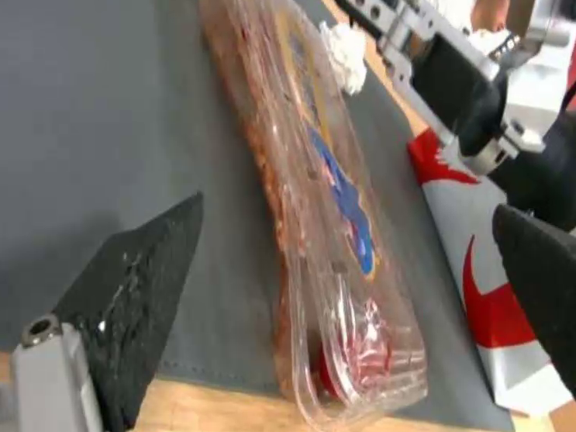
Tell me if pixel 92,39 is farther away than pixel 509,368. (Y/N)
N.
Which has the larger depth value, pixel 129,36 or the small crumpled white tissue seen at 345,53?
small crumpled white tissue seen at 345,53
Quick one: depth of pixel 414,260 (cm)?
35.9
